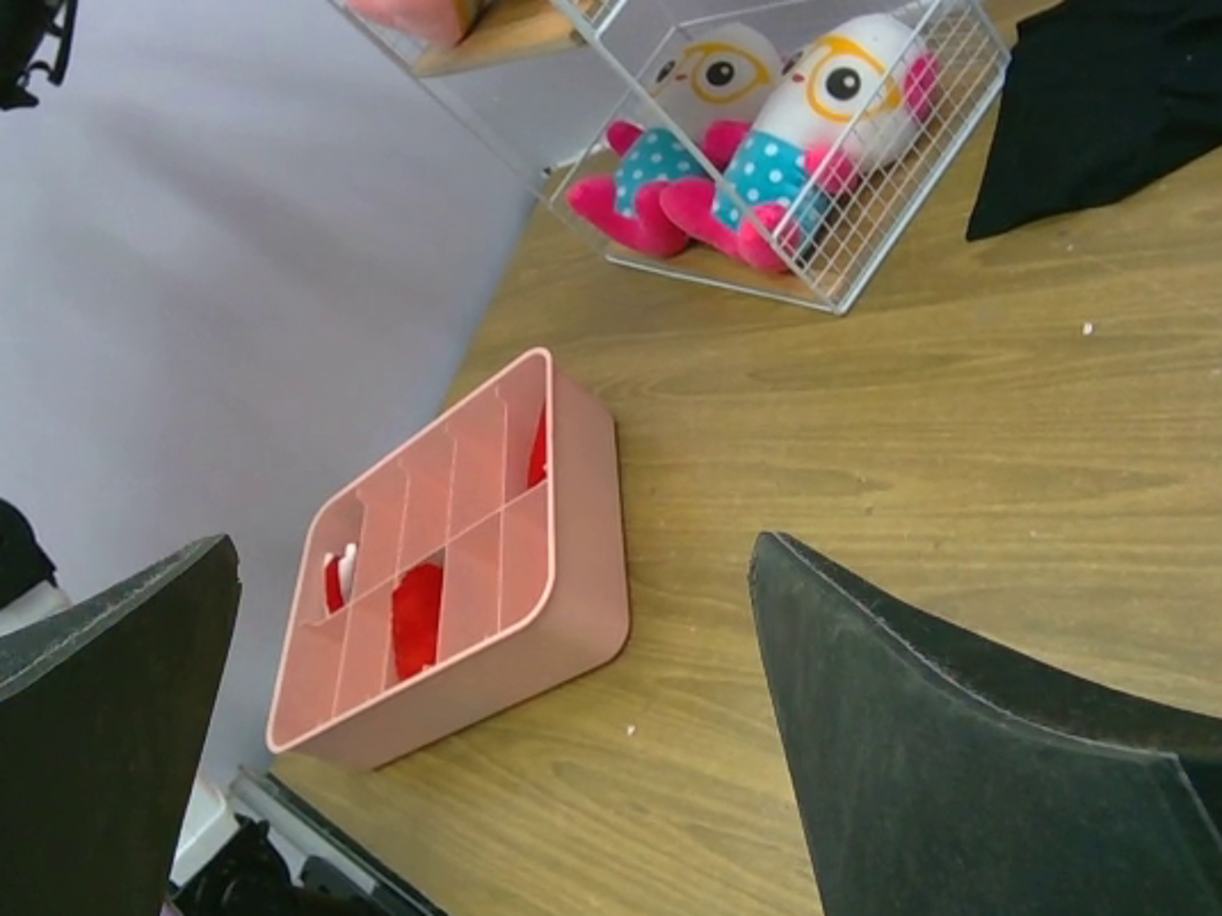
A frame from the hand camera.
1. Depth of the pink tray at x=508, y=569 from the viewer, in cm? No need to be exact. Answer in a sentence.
Looking through the camera, the pink tray at x=508, y=569 is about 60 centimeters away.
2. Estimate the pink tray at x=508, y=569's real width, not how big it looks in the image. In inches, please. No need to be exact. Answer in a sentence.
For the pink tray at x=508, y=569, the width is 13 inches.
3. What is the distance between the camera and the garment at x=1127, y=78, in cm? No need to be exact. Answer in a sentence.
The garment at x=1127, y=78 sits 49 centimeters from the camera.
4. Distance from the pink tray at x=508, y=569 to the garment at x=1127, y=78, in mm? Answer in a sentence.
Taking depth into account, the garment at x=1127, y=78 and the pink tray at x=508, y=569 are 460 millimeters apart.
